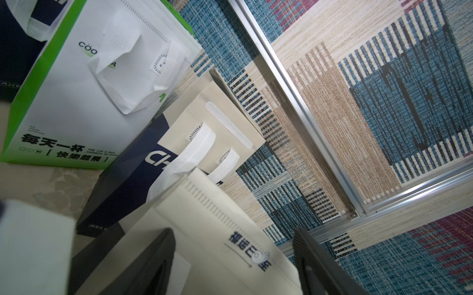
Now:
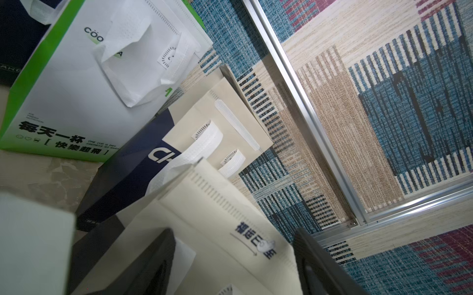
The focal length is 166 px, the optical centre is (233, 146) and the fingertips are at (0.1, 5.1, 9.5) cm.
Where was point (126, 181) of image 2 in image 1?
[125, 185]
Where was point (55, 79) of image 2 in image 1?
[53, 91]
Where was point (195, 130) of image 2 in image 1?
[189, 132]
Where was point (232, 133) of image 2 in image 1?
[224, 133]
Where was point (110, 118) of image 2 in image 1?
[108, 126]
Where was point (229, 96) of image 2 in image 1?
[219, 98]
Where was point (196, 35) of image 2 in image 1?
[185, 42]
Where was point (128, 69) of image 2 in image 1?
[123, 78]
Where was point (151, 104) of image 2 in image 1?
[146, 110]
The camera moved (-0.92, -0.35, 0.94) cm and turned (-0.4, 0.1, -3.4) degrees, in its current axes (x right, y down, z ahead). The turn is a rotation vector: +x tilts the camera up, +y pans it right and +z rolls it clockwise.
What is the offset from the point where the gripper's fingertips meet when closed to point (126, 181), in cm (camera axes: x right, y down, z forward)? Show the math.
Match in image 1: (125, 185)
Lens distortion: small
Without the rotation = (125, 185) rotated by (0.4, -0.1, 3.4) degrees = (123, 177)
Parallax in y = 177 − 181 = -4 px, too small to triangulate
Depth by eye ≈ 19.4 cm
Right of the camera ≈ -12.6 cm
Down from the camera ≈ 3.8 cm
From the fingertips = (right, down, depth) − fingertips = (-12.6, 3.8, 19.4) − (0.1, 5.1, 9.5) = (-12.7, -1.3, 9.9) cm
Would closing now pinch that exact spot? no
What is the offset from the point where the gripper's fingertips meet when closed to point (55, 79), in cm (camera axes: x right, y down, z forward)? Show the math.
Match in image 1: (53, 91)
Lens distortion: small
Without the rotation = (53, 91) rotated by (0.4, -0.1, 3.4) degrees = (56, 79)
Parallax in x = 56 − 55 = 1 px, too small to triangulate
Depth by eye ≈ 18.0 cm
Right of the camera ≈ -19.3 cm
Down from the camera ≈ -6.8 cm
From the fingertips = (right, down, depth) − fingertips = (-19.3, -6.8, 18.0) − (0.1, 5.1, 9.5) = (-19.4, -11.9, 8.5) cm
Would closing now pinch that exact spot? no
